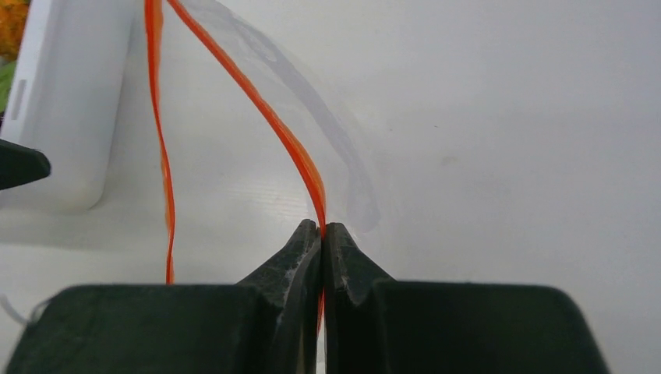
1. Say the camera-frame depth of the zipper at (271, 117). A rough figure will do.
Around 42cm.
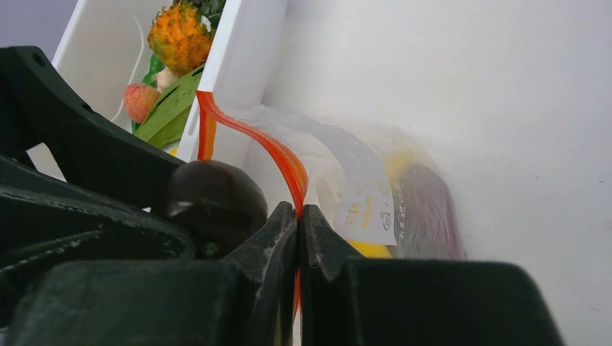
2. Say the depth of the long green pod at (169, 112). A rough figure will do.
Around 47cm.
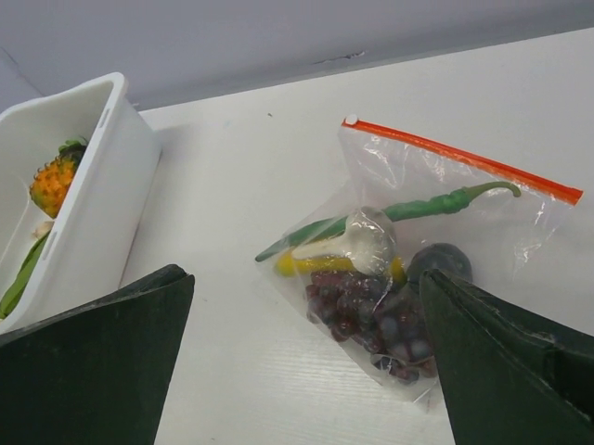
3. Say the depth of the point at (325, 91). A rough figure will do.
Around 65cm.
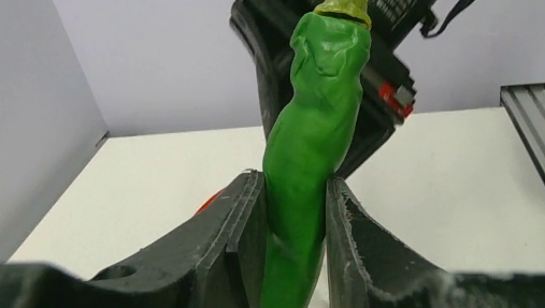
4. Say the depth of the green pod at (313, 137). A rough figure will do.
Around 13cm.
